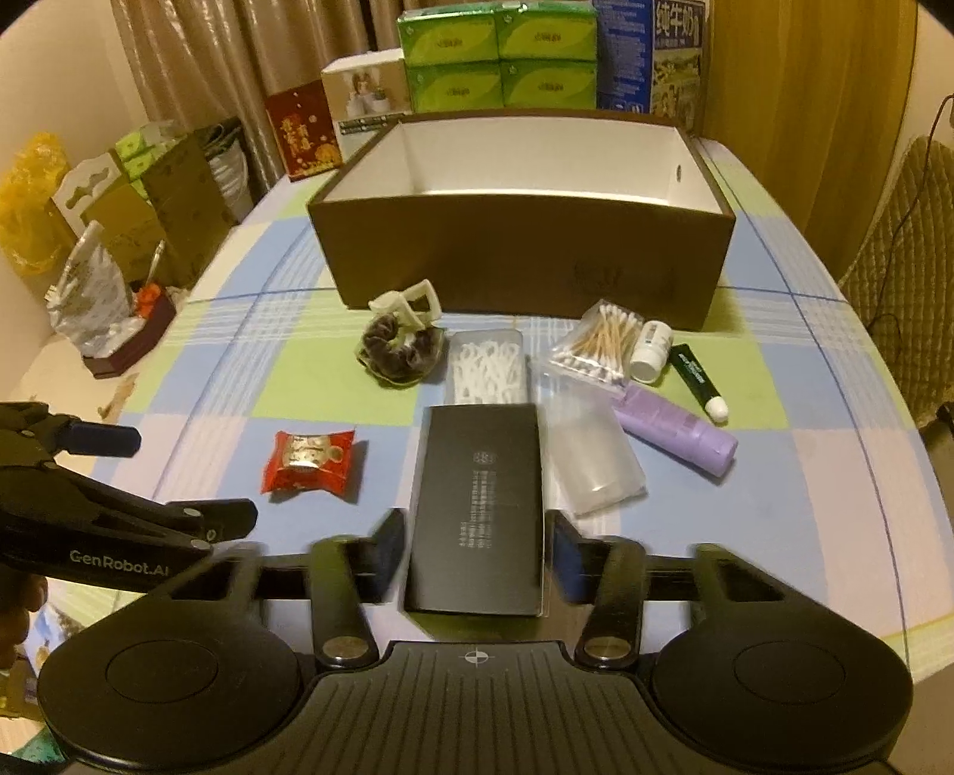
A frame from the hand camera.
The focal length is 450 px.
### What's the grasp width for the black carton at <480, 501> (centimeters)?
3.7 centimeters

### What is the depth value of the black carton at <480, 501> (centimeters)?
12.4 centimeters

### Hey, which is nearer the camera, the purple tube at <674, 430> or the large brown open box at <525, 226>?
the purple tube

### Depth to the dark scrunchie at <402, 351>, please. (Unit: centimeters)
33.6 centimeters

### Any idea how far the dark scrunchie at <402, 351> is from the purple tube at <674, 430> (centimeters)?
20.4 centimeters

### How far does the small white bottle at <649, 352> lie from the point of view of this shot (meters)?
0.313 meters

